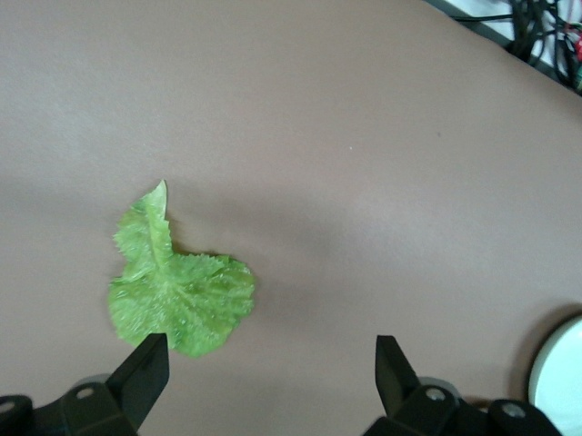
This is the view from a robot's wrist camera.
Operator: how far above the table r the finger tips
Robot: I'd estimate 19.3 centimeters.
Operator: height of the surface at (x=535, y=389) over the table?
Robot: It's 1.9 centimeters up.
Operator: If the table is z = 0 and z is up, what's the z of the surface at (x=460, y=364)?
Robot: It's 0.0 centimeters up.
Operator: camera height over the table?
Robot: It's 34.5 centimeters up.
